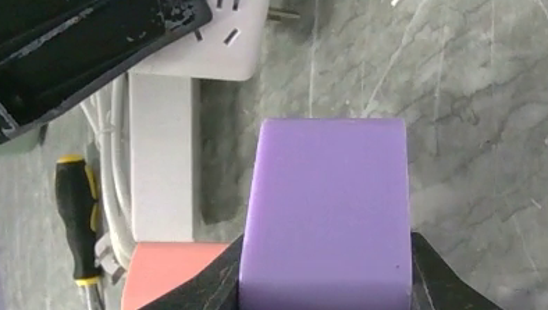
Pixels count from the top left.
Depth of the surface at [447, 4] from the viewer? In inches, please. Estimated at 8.5 inches.
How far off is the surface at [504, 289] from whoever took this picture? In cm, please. 20.1 centimeters, roughly.
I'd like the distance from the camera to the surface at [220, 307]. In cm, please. Roughly 10.0 centimeters from the viewpoint.
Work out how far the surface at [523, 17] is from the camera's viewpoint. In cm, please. Close to 19.1 centimeters.
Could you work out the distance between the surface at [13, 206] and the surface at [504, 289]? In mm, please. They're about 651 millimeters apart.
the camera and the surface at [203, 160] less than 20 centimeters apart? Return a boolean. False
